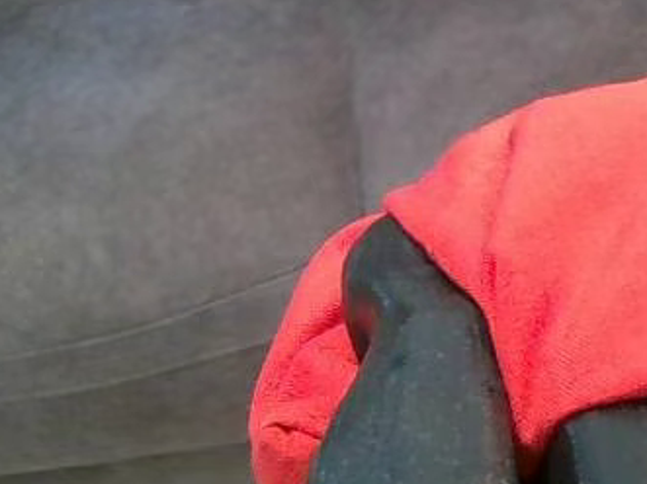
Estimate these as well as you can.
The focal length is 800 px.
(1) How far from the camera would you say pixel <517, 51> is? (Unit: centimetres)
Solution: about 60.8 centimetres
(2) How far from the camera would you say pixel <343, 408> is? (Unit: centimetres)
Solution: about 6.4 centimetres
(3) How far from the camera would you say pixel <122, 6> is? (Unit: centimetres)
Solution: about 78.8 centimetres
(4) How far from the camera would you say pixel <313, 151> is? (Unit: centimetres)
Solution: about 60.4 centimetres
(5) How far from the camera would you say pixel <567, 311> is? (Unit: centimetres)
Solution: about 6.5 centimetres
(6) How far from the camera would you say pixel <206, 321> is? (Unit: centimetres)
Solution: about 57.8 centimetres
